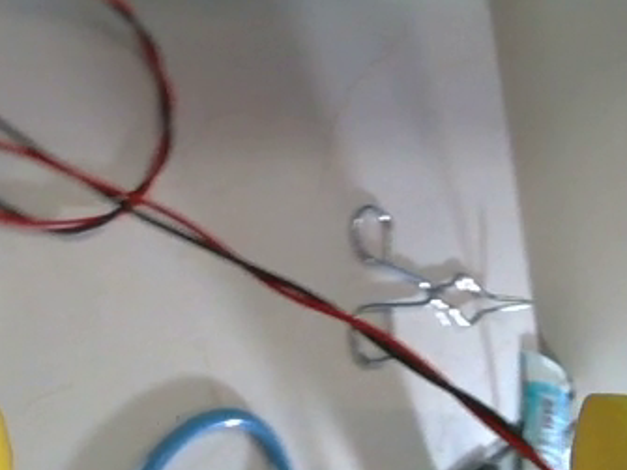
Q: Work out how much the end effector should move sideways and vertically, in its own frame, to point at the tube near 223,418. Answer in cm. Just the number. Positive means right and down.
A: -3.1, 20.5
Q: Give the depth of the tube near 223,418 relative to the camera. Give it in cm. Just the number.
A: 37.0
